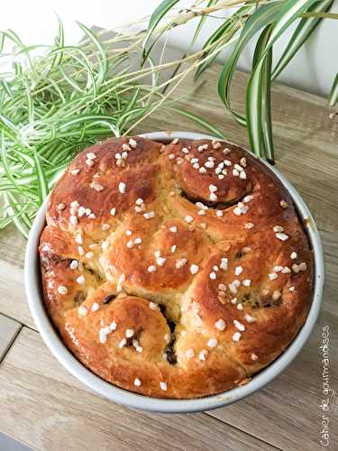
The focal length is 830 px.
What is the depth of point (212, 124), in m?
0.863
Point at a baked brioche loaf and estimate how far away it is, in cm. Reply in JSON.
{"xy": [175, 264], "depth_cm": 65.6}
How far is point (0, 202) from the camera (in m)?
0.835
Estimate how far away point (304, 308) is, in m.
0.658
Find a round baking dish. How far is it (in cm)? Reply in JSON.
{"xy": [162, 402], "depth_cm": 62.7}
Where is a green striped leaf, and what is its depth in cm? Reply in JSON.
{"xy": [260, 99], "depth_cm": 78.5}
